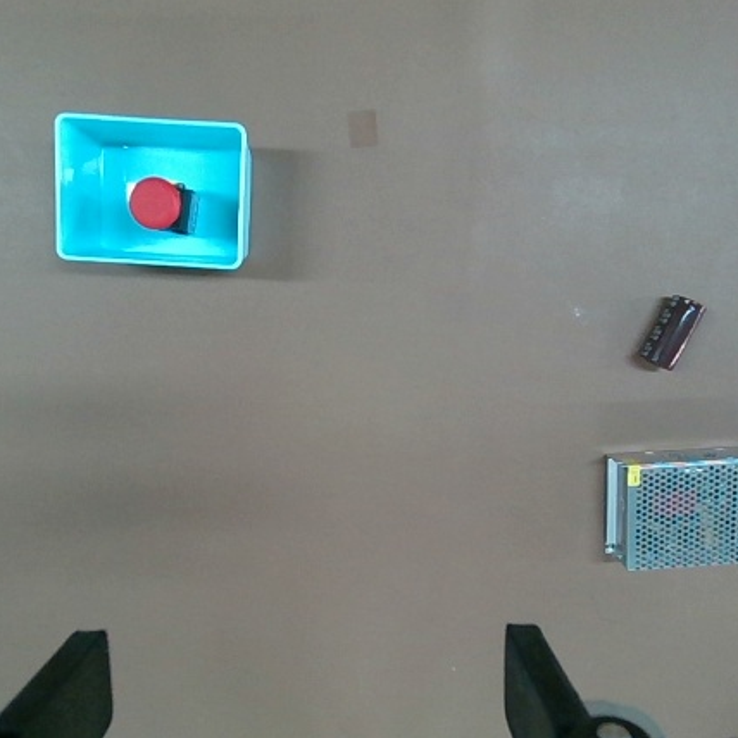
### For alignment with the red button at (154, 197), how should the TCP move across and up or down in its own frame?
Left by 13.9 cm, up by 17.6 cm

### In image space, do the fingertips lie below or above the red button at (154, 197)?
Below

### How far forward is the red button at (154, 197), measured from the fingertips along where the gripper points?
Roughly 34.9 cm

